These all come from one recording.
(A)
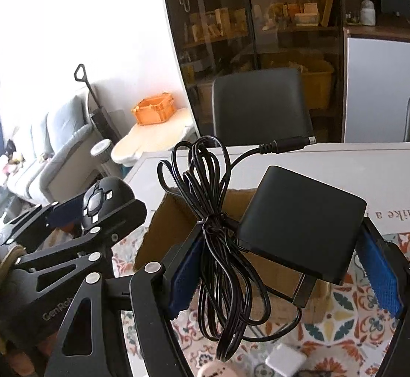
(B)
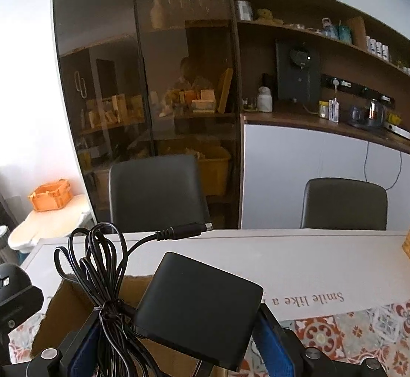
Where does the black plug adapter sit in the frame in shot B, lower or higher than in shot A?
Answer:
Lower.
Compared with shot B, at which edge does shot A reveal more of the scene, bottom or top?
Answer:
Bottom.
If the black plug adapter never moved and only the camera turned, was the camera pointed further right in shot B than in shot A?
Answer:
Yes.
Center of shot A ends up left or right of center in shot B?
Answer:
Left.
